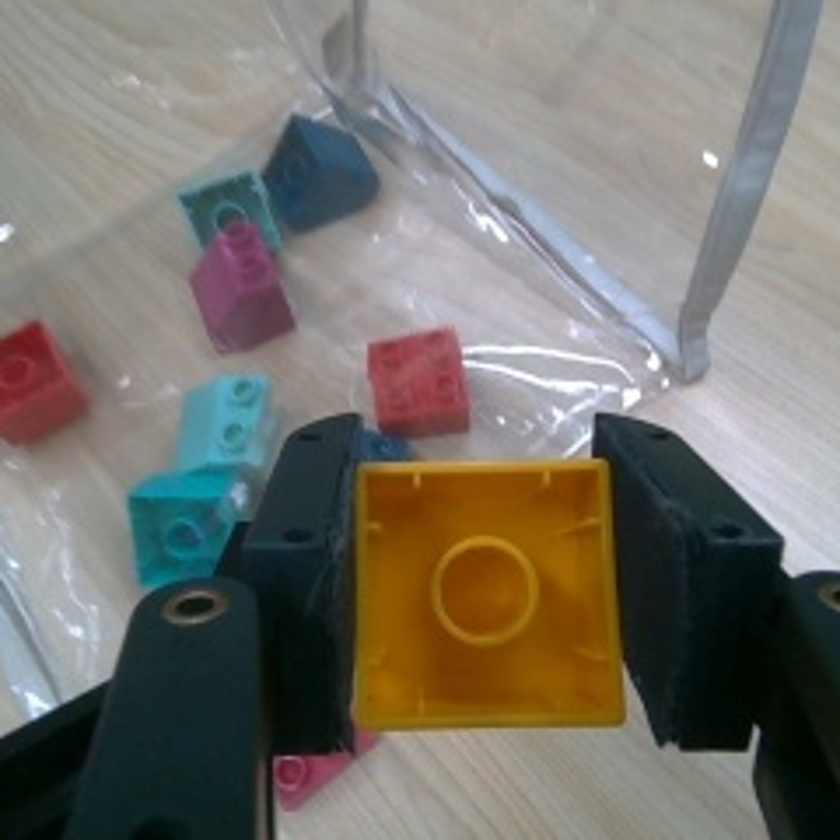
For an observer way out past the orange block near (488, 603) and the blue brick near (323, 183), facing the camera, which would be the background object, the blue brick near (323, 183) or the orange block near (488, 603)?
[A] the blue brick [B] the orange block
[B]
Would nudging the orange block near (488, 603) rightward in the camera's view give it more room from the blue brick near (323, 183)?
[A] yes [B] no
[A]
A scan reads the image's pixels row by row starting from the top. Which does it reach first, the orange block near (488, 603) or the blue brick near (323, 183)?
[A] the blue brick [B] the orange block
[A]
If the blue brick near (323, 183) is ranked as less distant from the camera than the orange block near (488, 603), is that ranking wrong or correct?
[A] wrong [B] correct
[A]
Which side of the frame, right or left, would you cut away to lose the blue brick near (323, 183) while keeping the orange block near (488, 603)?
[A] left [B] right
[A]
